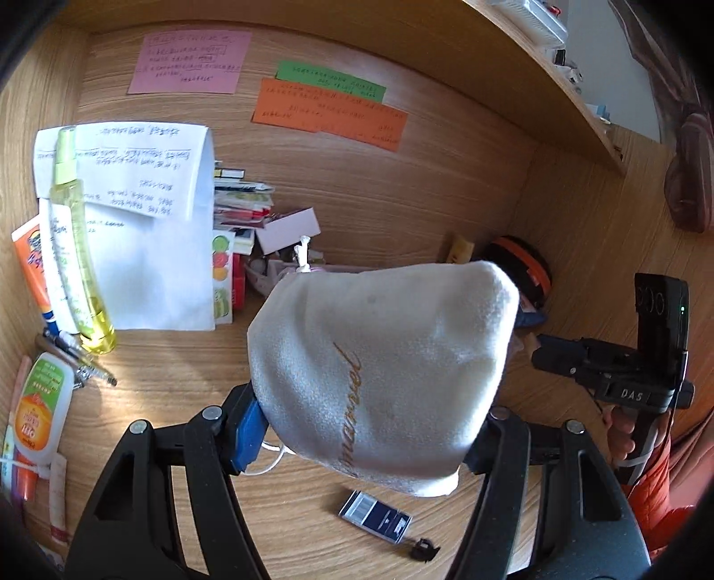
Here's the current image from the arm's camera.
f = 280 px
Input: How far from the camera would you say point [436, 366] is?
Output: 7.0 centimetres
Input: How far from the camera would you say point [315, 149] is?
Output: 33.0 centimetres
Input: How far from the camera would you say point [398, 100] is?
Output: 32.0 centimetres
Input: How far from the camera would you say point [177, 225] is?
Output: 20.0 centimetres
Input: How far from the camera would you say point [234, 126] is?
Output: 27.2 centimetres
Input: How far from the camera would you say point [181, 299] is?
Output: 24.2 centimetres
